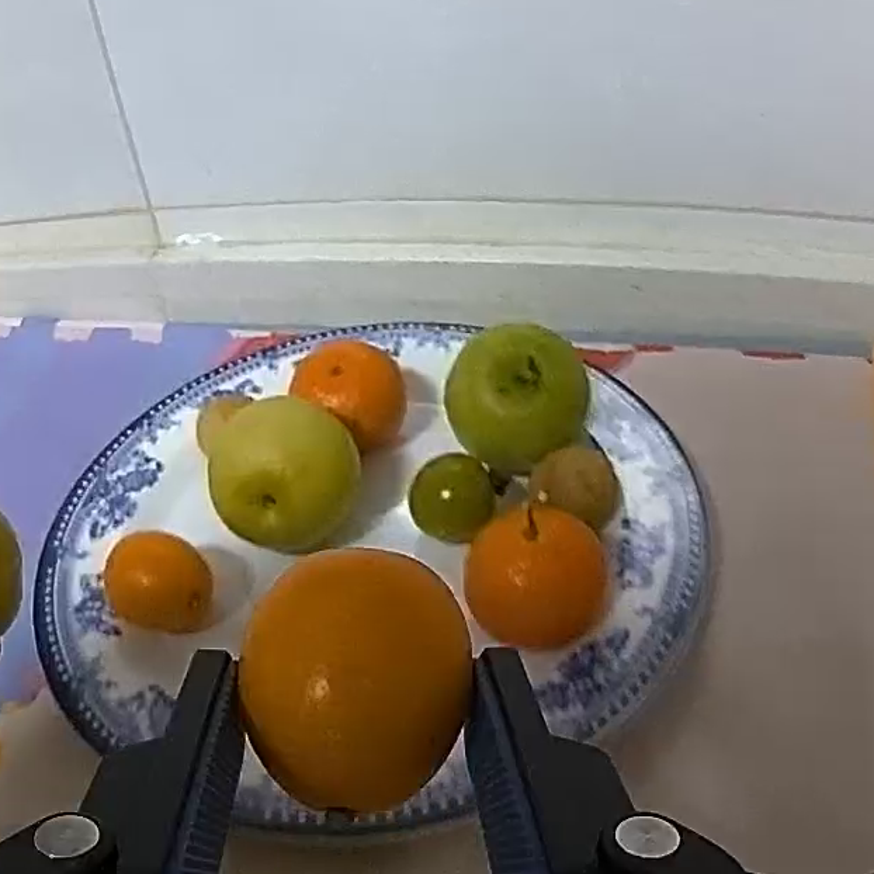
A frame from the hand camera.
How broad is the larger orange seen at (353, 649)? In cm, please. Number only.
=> 3
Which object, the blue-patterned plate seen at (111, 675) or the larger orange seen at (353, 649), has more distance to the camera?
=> blue-patterned plate
